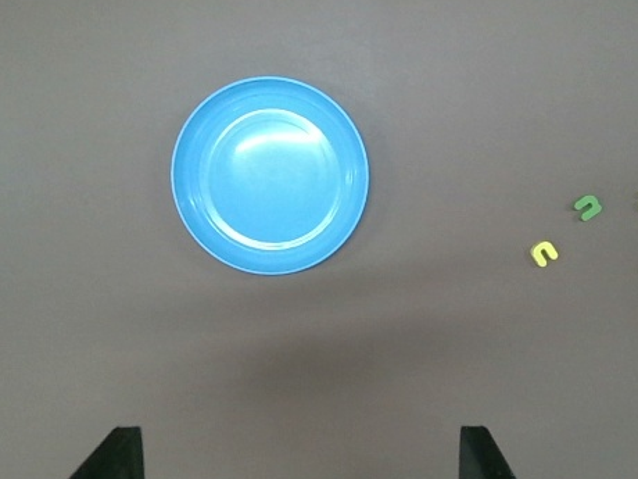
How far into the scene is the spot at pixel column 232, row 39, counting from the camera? 544 mm
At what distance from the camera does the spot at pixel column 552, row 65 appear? 545 mm
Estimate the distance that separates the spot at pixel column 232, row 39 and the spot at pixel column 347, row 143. 157 mm
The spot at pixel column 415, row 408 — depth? 594 mm
